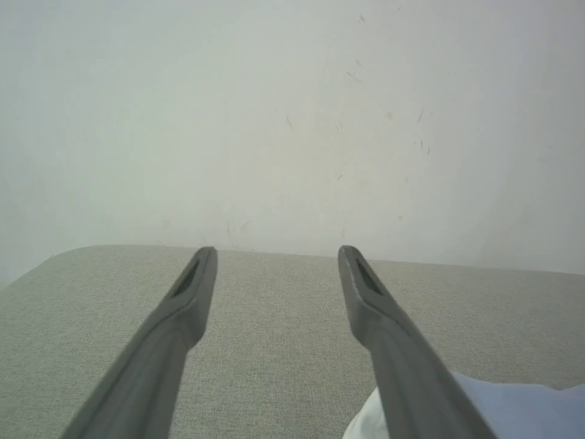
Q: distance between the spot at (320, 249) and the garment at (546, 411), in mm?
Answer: 480 millimeters
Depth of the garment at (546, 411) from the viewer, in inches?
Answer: The depth is 10 inches.
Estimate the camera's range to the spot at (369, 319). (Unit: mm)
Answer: About 77 millimeters from the camera.
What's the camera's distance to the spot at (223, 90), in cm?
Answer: About 55 centimeters.
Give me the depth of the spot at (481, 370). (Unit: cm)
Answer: Approximately 31 centimeters.
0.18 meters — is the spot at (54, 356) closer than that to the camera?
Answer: No.
